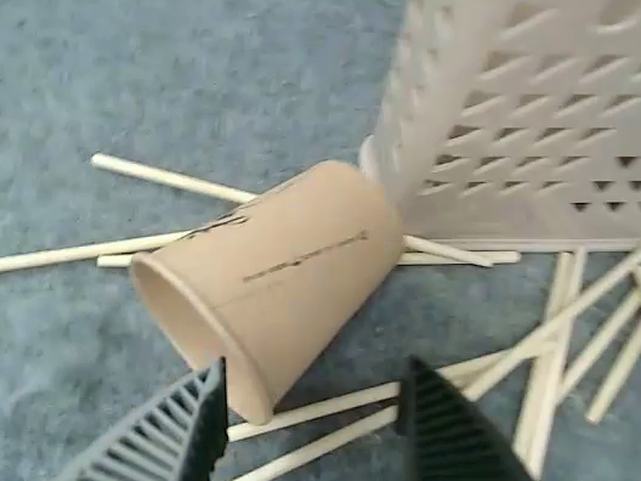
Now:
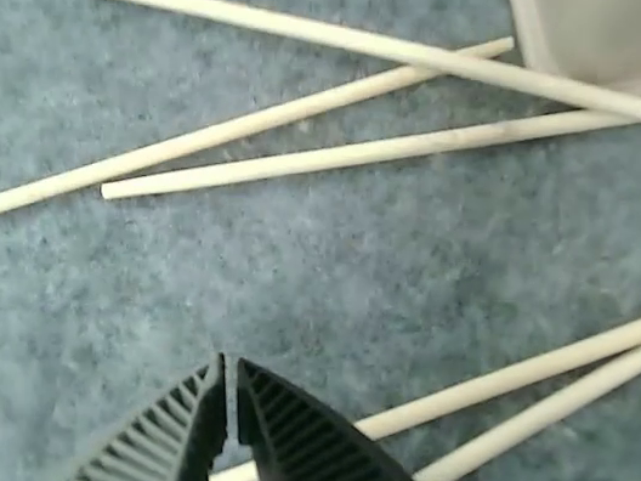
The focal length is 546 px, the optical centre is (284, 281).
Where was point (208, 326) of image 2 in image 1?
[154, 352]
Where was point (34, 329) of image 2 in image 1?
[31, 343]
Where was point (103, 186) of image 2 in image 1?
[100, 258]
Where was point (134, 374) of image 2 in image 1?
[97, 379]
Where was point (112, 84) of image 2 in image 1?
[114, 199]
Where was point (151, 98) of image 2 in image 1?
[138, 211]
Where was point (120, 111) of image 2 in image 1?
[117, 215]
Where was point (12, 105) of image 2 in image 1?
[44, 203]
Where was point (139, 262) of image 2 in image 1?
[113, 308]
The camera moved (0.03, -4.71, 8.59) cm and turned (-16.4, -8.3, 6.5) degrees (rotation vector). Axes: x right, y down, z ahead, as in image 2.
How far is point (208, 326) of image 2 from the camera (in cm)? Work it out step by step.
Match in image 1: (154, 352)
Lens distortion: small
With the camera's turn undone = (154, 352) rotated by (16.4, 8.3, -6.5) degrees = (235, 204)
Parallax in y = 204 - 326 = -122 px
Pixels from centre = 204 - 281 = -77 px
Depth = (focal length * move down - pixels from centre * move ahead) / parallax = (546 * (-4.71) - (-77) * 8.59) / (-122) = (-2571.66 - (-661.43)) / (-122) = -1910.23 / (-122) = 15.7 cm
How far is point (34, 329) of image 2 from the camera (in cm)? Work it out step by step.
Match in image 1: (31, 343)
Lens distortion: small
With the camera's turn undone = (31, 343) rotated by (16.4, 8.3, -6.5) degrees = (121, 209)
Parallax in y = 209 - 329 = -120 px
Pixels from centre = 209 - 281 = -72 px
Depth = (focal length * move down - pixels from centre * move ahead) / parallax = (546 * (-4.71) - (-72) * 8.59) / (-120) = (-2571.66 - (-618.48)) / (-120) = -1953.18 / (-120) = 16.3 cm
